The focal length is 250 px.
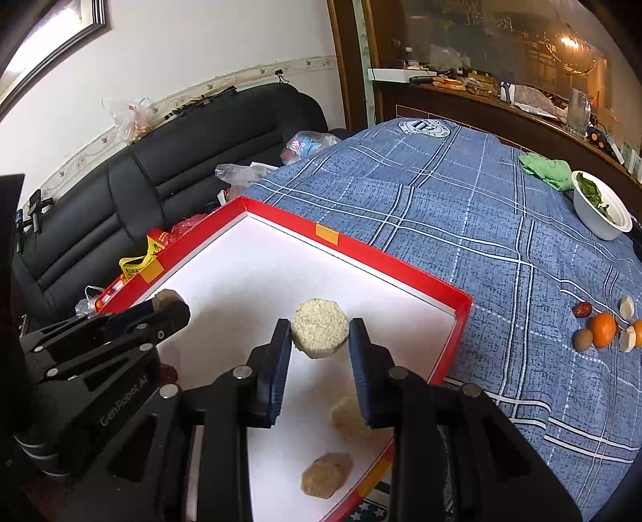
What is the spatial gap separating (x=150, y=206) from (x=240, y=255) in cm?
80.9

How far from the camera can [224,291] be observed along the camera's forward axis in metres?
0.20

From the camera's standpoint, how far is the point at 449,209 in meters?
0.24

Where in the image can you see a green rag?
[547, 170]

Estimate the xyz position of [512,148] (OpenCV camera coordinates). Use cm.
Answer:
(41.7, -24.9, 36.4)

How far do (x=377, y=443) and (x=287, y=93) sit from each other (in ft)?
3.94

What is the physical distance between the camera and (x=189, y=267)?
8.91 inches

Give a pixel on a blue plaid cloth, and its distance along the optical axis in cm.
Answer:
[460,209], 23.5 cm

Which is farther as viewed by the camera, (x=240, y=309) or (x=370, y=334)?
(x=240, y=309)

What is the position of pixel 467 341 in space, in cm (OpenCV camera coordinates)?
(10.7, 5.5, 14.8)

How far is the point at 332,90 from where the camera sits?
1183 millimetres

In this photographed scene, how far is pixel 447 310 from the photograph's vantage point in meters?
0.16

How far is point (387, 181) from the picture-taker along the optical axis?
0.923 ft

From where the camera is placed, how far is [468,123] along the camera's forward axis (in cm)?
58.6

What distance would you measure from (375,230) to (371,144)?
0.23 metres

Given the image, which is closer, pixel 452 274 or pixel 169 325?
pixel 169 325

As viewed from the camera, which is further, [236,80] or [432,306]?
[236,80]

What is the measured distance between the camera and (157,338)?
0.11 metres

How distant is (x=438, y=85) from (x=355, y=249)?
0.82m
